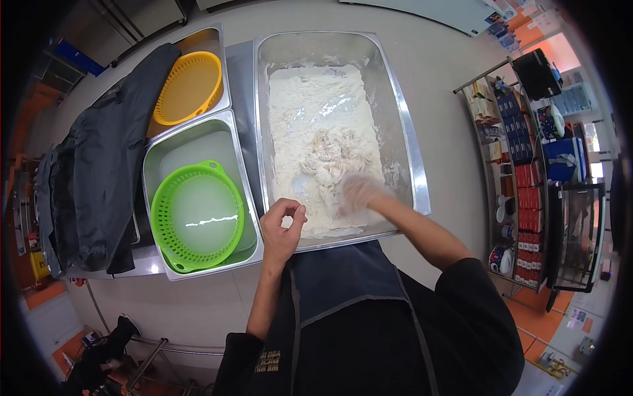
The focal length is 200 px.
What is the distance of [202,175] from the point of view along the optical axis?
0.42m

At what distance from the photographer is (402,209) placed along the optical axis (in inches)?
14.13

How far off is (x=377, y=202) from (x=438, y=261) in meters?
0.17

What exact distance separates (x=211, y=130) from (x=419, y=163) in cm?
59.0

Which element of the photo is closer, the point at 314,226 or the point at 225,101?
the point at 225,101

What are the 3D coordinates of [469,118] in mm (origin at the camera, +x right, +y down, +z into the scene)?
(1543, -877, 1487)

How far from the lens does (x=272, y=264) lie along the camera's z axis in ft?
1.09

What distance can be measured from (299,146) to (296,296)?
37.4 centimetres

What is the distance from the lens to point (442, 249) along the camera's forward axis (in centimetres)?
31.1

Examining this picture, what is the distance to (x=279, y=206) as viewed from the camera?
1.052ft

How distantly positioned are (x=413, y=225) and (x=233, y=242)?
36.3cm

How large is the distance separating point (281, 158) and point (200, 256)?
320 mm

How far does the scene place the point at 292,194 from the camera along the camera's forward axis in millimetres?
521

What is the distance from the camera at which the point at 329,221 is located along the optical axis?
0.50 metres

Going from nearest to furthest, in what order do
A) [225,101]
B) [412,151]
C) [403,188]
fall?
[225,101], [403,188], [412,151]

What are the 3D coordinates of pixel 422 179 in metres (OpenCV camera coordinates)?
(0.330, -0.081, 0.572)

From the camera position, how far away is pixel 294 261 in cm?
39.2

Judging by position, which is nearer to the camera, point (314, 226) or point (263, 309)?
point (263, 309)

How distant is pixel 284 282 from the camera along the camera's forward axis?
342 mm

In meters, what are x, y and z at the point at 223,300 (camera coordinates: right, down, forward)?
(-0.724, 0.738, 1.344)

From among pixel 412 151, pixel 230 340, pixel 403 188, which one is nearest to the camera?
pixel 230 340

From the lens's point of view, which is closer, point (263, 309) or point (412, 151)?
point (263, 309)

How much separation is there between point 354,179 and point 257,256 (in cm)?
25.6
